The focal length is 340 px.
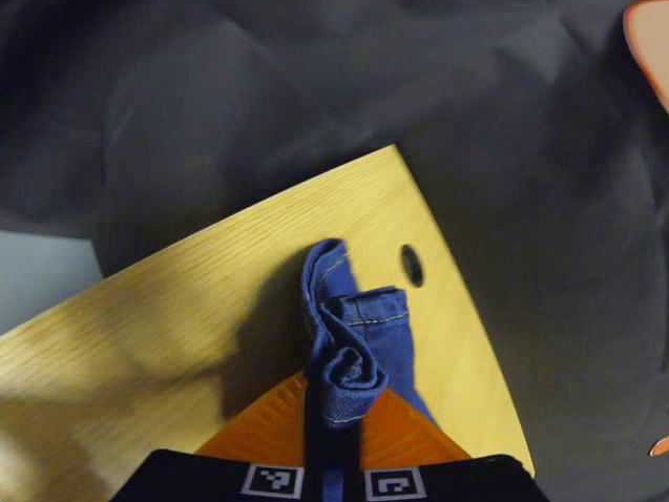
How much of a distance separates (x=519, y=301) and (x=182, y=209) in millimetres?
636

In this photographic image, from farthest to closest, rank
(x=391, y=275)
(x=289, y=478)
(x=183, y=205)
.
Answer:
1. (x=183, y=205)
2. (x=391, y=275)
3. (x=289, y=478)

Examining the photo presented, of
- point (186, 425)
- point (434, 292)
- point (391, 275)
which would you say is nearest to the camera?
point (186, 425)

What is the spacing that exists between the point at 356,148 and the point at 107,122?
43.0 centimetres

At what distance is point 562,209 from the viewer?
393 millimetres

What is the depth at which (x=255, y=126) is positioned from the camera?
477 mm

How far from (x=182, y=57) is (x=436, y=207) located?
468 millimetres

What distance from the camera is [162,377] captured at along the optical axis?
0.466 feet

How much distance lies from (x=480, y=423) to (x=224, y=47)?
76.1 cm

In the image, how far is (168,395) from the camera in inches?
5.55

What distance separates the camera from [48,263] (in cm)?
56.9

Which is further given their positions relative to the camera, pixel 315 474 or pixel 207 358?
pixel 207 358

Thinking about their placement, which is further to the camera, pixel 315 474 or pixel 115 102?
pixel 115 102

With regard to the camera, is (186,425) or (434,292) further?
(434,292)

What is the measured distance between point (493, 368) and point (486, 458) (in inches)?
23.60

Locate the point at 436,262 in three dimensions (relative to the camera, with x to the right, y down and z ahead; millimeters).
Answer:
(149, 19, 477)

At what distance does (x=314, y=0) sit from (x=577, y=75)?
1.158 ft

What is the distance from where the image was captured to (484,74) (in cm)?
34.7

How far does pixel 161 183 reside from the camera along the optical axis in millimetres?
548

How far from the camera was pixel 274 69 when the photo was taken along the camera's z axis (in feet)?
1.34

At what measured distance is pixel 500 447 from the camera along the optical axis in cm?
49.7

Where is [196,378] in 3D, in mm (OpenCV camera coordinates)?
(-73, 77, 156)

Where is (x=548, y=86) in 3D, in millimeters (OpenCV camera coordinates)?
(274, -235, 315)
